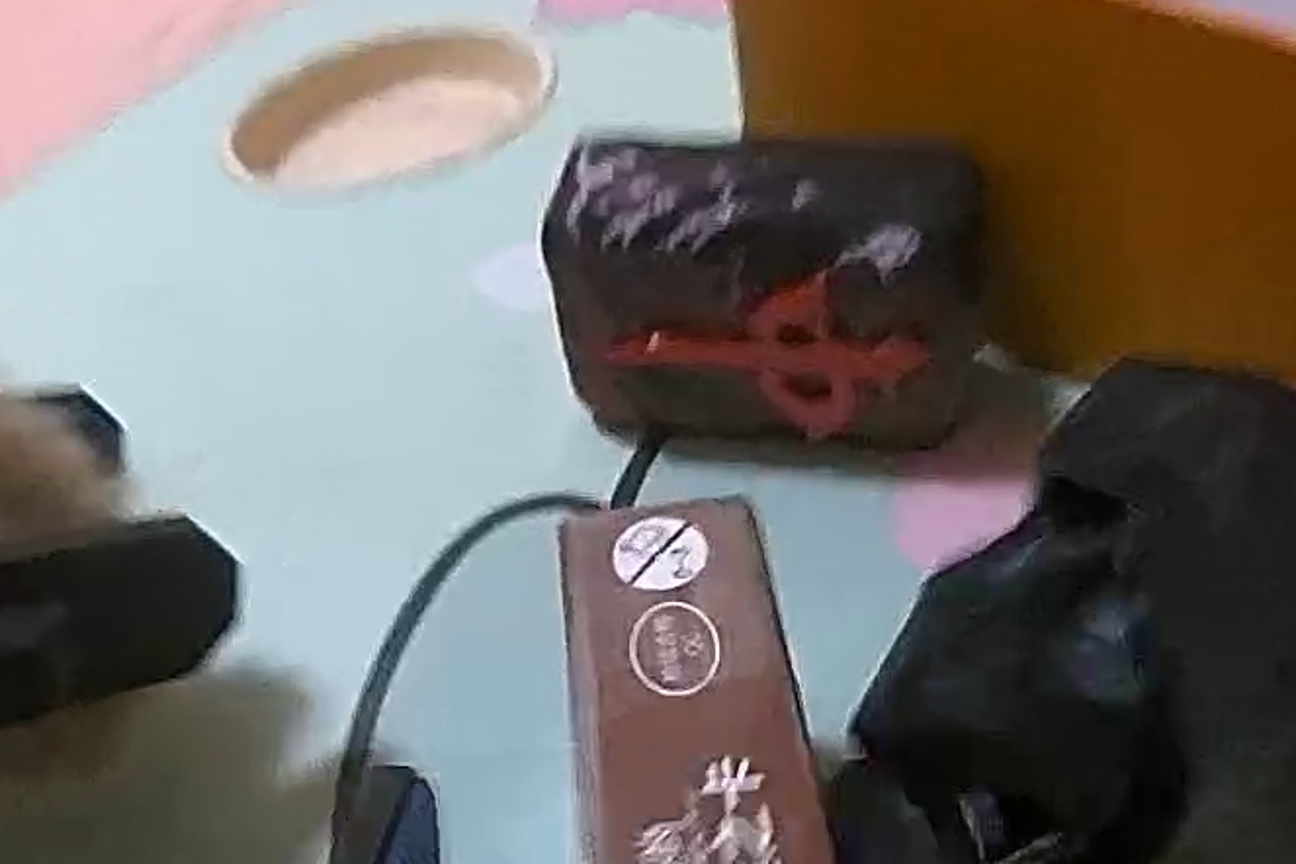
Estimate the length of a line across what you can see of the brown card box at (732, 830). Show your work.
Actual span ≈ 1.8 cm
Edge pixels: (582, 852), (826, 817)
Apparent span = √((826 - 582)² + (852 - 817)²) = 246 px
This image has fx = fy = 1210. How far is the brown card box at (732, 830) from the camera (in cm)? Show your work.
Depth = focal length · actual span / apparent span = 1210 · 1.8 / 246 = 8.9 cm
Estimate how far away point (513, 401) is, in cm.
19.0
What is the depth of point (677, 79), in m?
0.26
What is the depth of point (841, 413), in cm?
16.4
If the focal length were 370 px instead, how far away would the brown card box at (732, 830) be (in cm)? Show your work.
Depth = focal length · actual span / apparent span = 370 · 1.8 / 246 = 2.7 cm
